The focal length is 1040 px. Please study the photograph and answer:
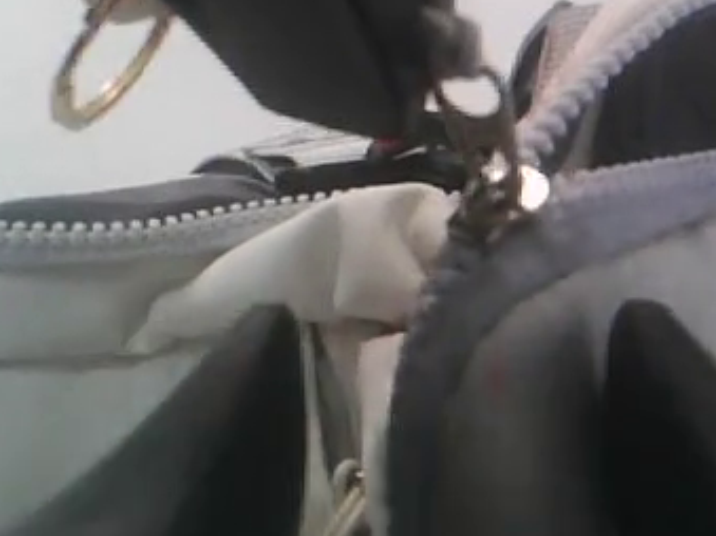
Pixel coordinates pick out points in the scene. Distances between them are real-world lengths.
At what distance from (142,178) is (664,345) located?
230 mm

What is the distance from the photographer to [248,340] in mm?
118

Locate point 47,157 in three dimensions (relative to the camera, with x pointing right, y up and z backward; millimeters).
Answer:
(-90, 33, -311)

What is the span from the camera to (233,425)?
108 millimetres

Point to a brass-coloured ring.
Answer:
[110, 60]

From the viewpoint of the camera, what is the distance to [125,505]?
0.285 feet

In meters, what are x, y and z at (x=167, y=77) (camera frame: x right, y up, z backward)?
(-0.062, 0.062, -0.338)

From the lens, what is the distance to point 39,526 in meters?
0.081

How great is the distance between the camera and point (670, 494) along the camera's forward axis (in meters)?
0.103

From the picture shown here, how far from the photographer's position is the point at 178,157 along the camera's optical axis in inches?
12.70

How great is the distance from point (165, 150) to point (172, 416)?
0.232 metres

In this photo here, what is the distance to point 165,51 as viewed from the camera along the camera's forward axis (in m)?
0.343

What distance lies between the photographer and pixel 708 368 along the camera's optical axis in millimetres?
105
